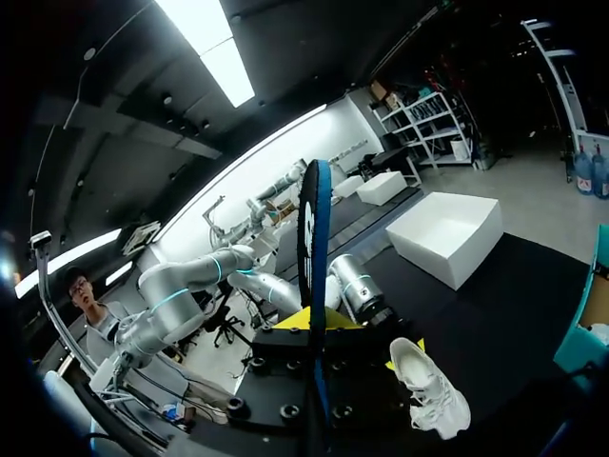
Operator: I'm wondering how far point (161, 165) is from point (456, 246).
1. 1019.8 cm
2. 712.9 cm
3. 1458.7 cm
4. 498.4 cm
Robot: 4
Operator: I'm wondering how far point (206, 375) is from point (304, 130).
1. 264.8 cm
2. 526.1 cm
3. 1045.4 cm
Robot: 2
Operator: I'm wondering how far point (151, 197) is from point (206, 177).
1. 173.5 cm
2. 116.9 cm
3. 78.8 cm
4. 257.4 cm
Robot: 1
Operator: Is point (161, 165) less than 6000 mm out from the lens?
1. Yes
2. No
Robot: 1
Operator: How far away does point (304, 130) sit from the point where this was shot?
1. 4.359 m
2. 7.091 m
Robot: 1
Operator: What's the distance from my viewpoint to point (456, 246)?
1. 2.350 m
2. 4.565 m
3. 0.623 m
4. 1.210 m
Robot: 3
